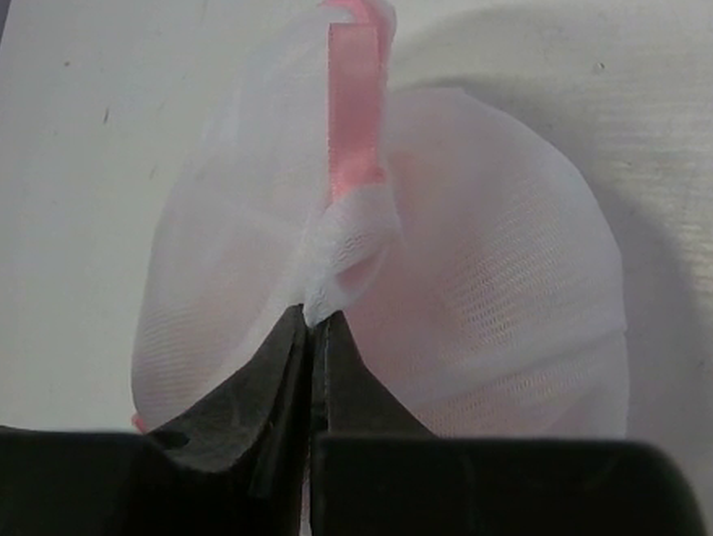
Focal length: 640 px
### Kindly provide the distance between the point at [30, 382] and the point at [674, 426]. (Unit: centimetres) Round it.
Close to 40 cm.

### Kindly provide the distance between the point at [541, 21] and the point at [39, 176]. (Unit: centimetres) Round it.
Close to 39 cm.

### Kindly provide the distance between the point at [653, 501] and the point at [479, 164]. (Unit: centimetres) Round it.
Close to 16 cm.

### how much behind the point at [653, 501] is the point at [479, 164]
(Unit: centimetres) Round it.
About 15 cm further away.

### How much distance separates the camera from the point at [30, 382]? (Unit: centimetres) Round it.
It's roughly 43 cm from the lens.

